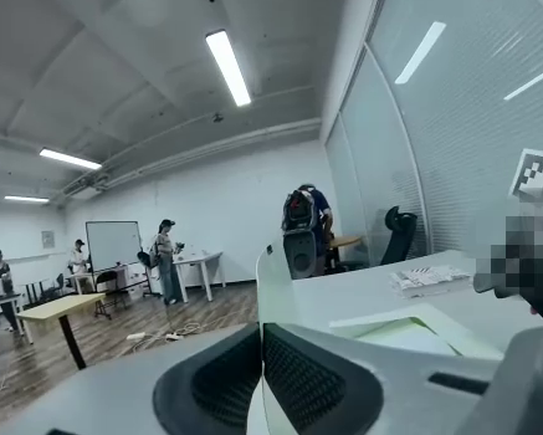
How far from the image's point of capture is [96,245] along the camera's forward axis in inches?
97.96

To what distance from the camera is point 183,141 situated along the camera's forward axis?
373.4 centimetres

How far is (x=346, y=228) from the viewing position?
2.986m

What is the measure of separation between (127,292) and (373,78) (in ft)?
18.062

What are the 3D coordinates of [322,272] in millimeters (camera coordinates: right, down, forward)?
(511, 545, 1793)

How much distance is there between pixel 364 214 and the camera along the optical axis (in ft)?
6.991

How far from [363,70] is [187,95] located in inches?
113.95

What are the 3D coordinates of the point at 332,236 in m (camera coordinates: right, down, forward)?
(0.854, 0.263, 2.572)

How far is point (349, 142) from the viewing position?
219.6cm

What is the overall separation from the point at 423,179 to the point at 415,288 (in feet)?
2.974

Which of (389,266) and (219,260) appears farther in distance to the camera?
(219,260)

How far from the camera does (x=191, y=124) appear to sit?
365.6 centimetres

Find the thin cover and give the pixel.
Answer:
(271, 282)

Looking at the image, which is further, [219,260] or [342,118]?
[219,260]

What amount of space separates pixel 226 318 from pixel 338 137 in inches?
114.28

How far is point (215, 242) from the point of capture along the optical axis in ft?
11.960

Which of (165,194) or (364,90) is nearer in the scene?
(364,90)

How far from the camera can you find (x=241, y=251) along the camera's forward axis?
3.584m
